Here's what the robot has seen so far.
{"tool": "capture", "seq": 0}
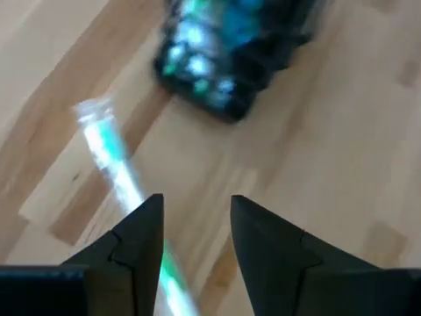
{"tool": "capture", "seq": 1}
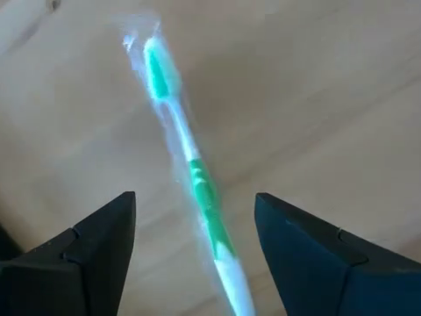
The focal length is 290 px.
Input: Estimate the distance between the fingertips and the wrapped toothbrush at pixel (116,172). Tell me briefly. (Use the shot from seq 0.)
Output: Around 0.109 m to the wrapped toothbrush at pixel (116,172).
